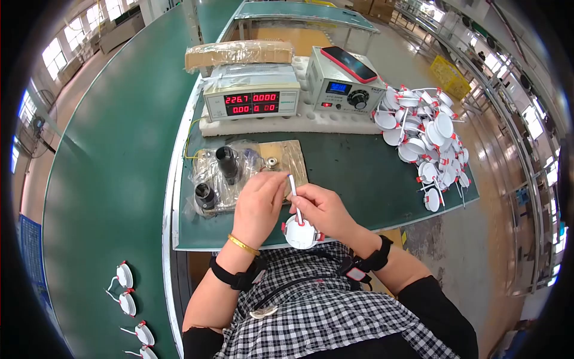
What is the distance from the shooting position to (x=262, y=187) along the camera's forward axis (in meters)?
0.28

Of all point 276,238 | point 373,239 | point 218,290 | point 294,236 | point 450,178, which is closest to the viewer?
point 218,290

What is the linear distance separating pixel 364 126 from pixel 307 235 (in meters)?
0.39

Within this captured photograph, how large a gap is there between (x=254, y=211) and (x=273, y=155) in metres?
0.21

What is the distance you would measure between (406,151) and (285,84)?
16.76 inches

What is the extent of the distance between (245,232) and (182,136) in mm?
380

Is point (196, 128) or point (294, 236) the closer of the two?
point (294, 236)

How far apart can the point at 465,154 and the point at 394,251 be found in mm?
707

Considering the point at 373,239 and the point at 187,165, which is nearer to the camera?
the point at 373,239

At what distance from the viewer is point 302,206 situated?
11.80 inches

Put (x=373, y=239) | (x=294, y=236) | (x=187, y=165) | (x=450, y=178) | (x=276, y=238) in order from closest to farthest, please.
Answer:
(x=373, y=239) → (x=294, y=236) → (x=276, y=238) → (x=187, y=165) → (x=450, y=178)

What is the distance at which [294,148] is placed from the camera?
0.47m

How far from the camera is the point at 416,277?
25.6cm

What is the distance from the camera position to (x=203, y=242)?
0.37 meters

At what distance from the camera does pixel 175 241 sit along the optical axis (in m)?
0.35

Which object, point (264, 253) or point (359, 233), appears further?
point (264, 253)

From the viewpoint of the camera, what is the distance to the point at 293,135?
49.5 centimetres

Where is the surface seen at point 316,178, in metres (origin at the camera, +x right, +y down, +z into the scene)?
(0.057, -0.005, 0.461)

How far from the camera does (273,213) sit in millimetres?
290

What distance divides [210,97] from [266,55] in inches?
7.46

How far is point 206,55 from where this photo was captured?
0.36 metres

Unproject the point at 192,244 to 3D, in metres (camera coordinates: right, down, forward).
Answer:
(-0.233, 0.149, 0.360)

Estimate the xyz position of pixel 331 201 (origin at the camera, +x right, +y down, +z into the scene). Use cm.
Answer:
(6.2, 3.4, 29.2)
